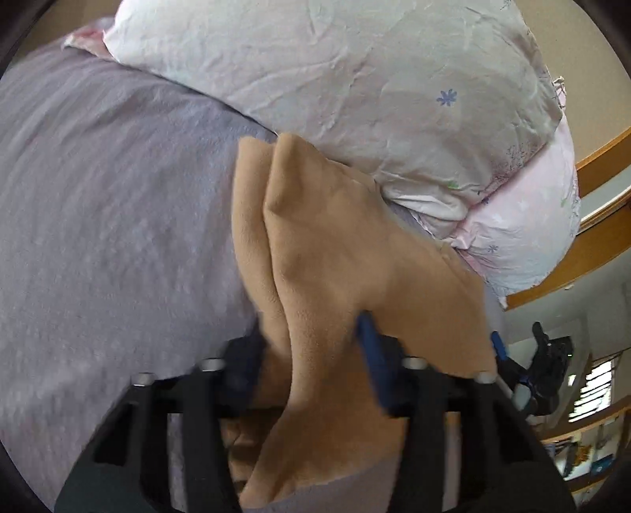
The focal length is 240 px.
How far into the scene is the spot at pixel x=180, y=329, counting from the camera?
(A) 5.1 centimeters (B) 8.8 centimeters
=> (B)
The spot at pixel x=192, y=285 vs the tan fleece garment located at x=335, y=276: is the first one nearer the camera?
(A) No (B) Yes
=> (B)
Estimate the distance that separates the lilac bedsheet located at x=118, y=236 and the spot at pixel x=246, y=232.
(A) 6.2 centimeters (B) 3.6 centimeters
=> (A)
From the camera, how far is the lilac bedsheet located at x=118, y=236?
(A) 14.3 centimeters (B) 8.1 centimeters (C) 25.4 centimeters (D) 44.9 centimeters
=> (B)
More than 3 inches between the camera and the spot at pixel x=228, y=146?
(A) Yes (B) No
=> (A)
